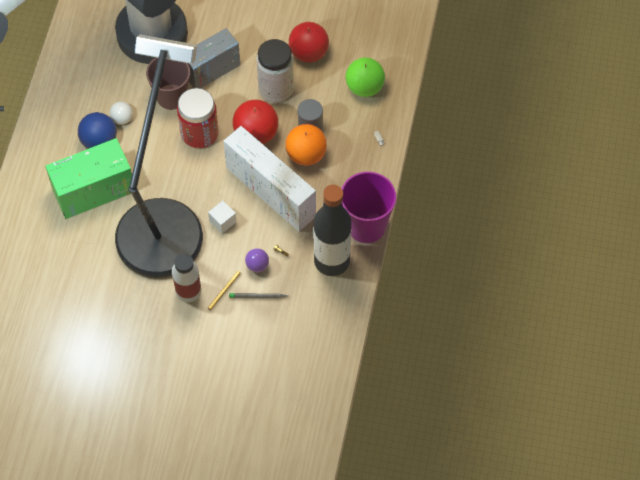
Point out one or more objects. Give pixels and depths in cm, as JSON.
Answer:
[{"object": "cube", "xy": [222, 217], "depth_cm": 273.1}, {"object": "bottle", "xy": [186, 278], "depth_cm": 262.5}]

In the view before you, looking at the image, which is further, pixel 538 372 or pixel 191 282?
pixel 538 372

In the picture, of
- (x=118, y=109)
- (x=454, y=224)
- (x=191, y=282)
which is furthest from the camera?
(x=454, y=224)

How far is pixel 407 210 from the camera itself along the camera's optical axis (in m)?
3.60

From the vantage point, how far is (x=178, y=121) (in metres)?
2.80

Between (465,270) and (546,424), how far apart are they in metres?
0.38

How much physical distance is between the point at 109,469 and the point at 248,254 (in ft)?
1.37

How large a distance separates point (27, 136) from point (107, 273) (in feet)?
1.00

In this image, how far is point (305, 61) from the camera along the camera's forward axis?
2.88 m

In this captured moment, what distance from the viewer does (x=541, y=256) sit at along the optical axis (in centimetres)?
354.5

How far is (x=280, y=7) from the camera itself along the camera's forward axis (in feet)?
9.72

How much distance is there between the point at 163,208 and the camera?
275.5 cm

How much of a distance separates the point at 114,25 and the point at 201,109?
307mm

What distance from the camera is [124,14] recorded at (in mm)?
2913

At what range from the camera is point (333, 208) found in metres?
2.54

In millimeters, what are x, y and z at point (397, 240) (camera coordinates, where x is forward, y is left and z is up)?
(3563, -168, -1)

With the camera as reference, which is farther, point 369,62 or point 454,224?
point 454,224

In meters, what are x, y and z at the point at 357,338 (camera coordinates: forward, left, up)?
(2.667, -0.061, -0.159)
